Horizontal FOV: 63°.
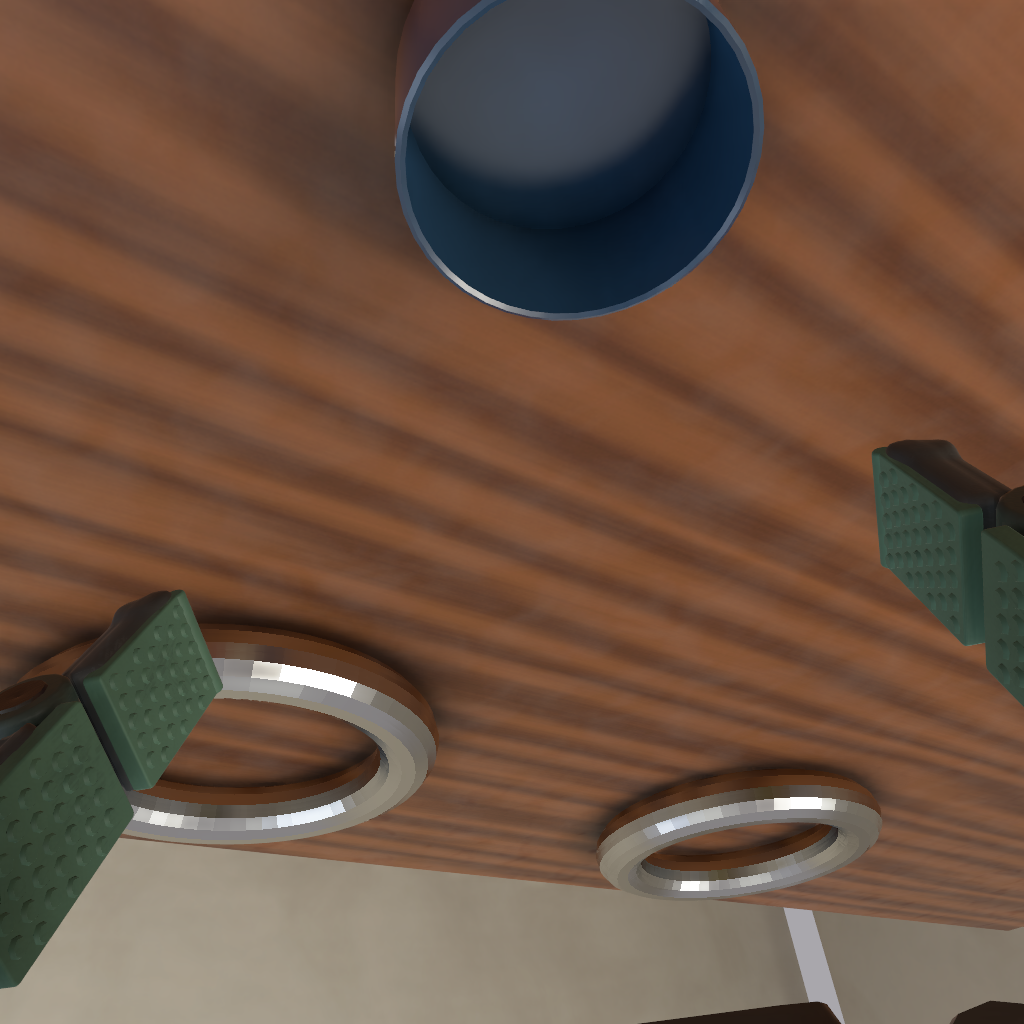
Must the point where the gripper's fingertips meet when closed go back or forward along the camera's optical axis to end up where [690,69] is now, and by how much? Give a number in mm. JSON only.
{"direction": "forward", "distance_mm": 114}

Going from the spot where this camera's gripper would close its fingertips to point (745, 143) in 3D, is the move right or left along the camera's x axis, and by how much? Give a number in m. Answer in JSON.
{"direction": "right", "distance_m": 0.069}

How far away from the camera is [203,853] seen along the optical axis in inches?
91.65

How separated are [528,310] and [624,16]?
97 mm

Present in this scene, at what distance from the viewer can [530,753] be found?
0.72m

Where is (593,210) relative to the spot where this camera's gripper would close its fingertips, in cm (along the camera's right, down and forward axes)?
(2.9, -12.8, 15.1)

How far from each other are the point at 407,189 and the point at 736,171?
10.4 cm

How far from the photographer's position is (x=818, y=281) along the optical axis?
364mm

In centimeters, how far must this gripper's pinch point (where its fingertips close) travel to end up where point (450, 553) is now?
32.4

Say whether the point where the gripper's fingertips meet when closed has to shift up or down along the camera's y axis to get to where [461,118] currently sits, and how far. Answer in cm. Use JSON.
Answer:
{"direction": "up", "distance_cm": 15.0}

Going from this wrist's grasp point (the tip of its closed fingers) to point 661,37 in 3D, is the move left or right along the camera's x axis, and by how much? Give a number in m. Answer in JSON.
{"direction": "right", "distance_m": 0.047}

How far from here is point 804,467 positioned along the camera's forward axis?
18.07 inches

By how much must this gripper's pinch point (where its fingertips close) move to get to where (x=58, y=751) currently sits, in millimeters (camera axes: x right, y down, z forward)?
(-73, 24, -41)

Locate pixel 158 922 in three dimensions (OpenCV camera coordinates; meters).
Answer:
(-0.915, 1.063, 2.171)

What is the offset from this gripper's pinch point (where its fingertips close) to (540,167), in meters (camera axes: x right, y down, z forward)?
(0.008, -0.139, 0.138)

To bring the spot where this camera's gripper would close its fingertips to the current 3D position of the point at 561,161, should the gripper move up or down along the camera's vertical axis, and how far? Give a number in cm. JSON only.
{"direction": "up", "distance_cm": 14.1}

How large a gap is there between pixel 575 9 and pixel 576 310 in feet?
0.31

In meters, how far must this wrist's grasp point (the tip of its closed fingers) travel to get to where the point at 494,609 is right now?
0.38

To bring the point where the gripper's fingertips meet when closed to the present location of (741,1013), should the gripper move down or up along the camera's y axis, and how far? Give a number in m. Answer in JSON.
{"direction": "down", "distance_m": 0.017}

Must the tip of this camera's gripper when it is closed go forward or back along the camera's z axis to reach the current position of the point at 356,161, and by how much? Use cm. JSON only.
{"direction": "forward", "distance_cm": 13.5}
